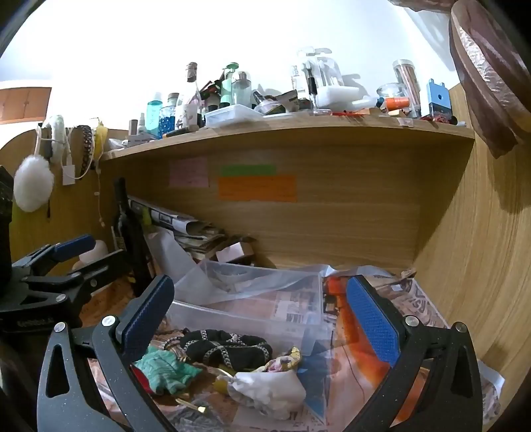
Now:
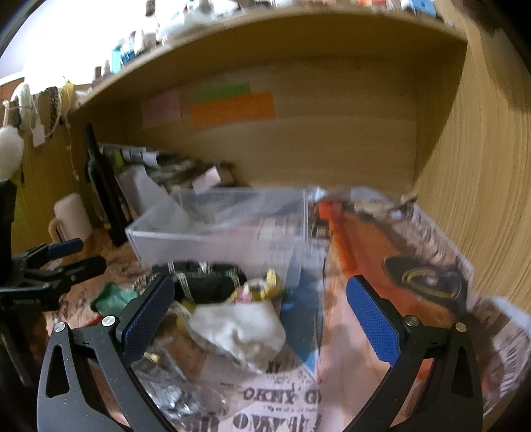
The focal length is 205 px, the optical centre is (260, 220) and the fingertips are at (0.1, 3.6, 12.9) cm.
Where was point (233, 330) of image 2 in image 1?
[268, 391]
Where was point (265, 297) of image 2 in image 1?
[291, 367]
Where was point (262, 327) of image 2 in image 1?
[289, 388]
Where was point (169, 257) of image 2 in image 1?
[197, 322]
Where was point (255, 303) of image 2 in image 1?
[283, 371]
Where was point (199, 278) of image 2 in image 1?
[236, 349]
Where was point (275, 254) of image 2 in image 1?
[291, 326]
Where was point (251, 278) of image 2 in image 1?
[278, 351]
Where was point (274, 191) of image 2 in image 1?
[291, 270]
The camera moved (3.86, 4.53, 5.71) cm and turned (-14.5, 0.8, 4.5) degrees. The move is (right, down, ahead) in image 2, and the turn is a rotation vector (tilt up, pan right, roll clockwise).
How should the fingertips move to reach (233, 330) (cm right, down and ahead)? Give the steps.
Same point in image 1: (268, 391)
Lens distortion: too large to triangulate
Depth by eye ≈ 13.9 cm
Right of the camera ≈ -2.1 cm
Down from the camera ≈ 8.4 cm
Offset = (right, down, depth) - fingertips = (-2.1, 8.4, 13.9) - (0.1, 3.6, 12.9) = (-2.2, 4.8, 1.0) cm
Between the fingers? no
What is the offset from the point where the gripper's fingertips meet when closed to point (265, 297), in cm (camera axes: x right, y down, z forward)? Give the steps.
Same point in image 1: (291, 367)
Lens distortion: too large to triangulate
Depth by eye ≈ 16.9 cm
Right of the camera ≈ 0.4 cm
Down from the camera ≈ 6.7 cm
Offset = (right, down, depth) - fingertips = (0.4, 6.7, 16.9) - (0.1, 3.6, 12.9) = (0.3, 3.1, 4.0) cm
Between the fingers? no
